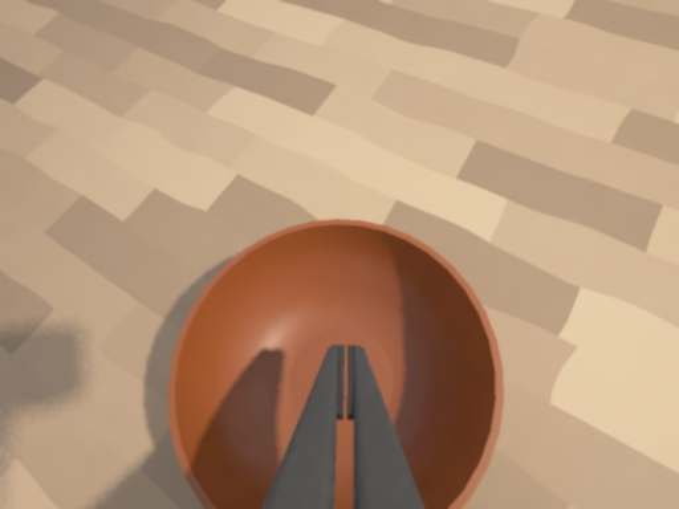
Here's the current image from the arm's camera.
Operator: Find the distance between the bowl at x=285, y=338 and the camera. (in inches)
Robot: About 8.3 in.
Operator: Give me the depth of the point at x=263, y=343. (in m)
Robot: About 0.207 m.
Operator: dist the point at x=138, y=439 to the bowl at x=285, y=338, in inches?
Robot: About 3.6 in.
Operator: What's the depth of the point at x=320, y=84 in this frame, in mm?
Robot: About 298 mm.
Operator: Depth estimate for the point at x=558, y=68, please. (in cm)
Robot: About 27.8 cm.
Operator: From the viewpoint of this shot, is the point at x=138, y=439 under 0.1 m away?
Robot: No.
